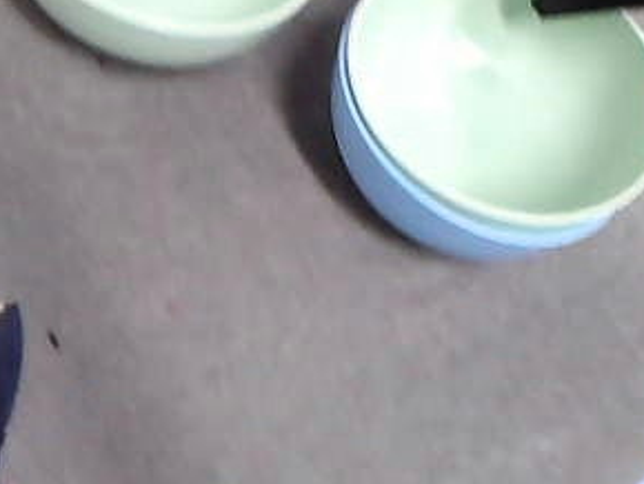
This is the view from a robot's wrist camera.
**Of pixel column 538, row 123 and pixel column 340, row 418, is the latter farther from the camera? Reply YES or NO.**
NO

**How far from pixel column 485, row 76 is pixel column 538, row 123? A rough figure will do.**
3 centimetres

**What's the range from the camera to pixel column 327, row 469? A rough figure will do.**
38 centimetres

